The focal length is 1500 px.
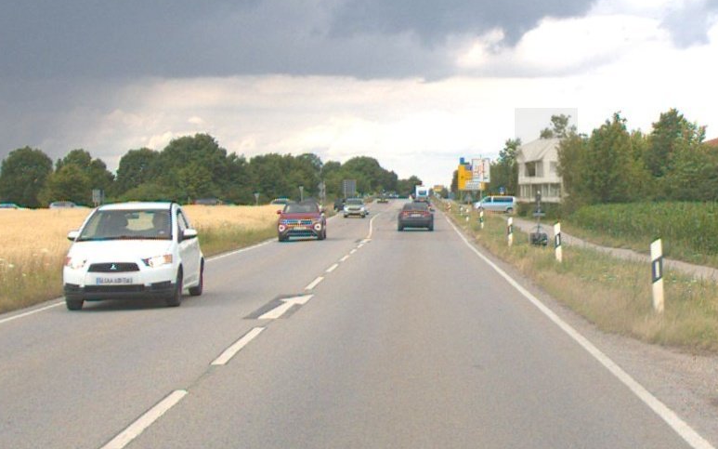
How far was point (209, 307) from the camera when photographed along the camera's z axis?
2209 centimetres

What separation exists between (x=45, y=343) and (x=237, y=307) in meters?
5.32

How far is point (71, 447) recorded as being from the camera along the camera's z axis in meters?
9.39

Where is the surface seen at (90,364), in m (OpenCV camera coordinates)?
(-2.54, 1.27, 14.46)

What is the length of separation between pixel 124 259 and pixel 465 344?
822 centimetres

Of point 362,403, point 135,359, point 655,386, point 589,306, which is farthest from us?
point 589,306

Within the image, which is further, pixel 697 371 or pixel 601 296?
pixel 601 296

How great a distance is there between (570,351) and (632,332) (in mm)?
1933

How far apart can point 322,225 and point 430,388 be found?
4853cm

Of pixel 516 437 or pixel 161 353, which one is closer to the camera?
pixel 516 437

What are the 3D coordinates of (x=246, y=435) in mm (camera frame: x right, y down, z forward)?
(-720, 1290, 9741)

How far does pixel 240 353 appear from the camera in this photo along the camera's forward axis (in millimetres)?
14934

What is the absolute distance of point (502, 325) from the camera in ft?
60.1

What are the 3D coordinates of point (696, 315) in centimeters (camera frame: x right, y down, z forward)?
(362, 94, 1595)

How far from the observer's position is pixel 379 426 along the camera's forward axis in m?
10.1

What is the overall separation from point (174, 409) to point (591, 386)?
139 inches

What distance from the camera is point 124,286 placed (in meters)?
22.9

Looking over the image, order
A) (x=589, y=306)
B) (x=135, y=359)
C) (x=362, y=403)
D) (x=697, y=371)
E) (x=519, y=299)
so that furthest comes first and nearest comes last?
(x=519, y=299) > (x=589, y=306) > (x=135, y=359) > (x=697, y=371) > (x=362, y=403)

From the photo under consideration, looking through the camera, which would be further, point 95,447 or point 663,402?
point 663,402

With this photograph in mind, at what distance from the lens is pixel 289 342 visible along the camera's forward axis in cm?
1606

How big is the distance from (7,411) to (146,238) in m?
12.1

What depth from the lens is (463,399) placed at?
37.9 feet

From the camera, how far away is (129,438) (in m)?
9.68
